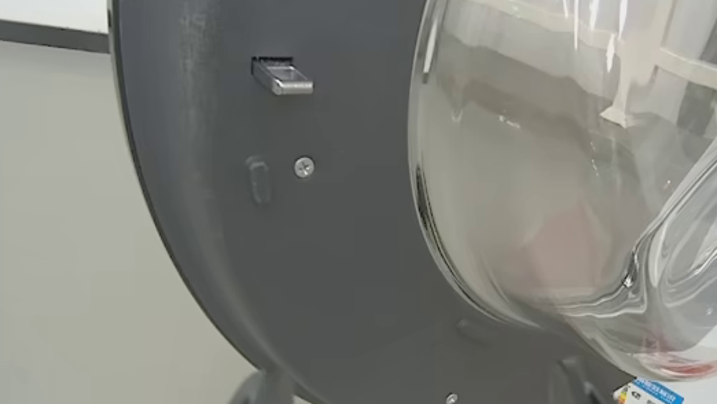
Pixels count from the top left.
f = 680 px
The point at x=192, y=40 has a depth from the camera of eighteen centimetres.
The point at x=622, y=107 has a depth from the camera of twenty centimetres.
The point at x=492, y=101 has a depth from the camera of twenty-one centimetres.
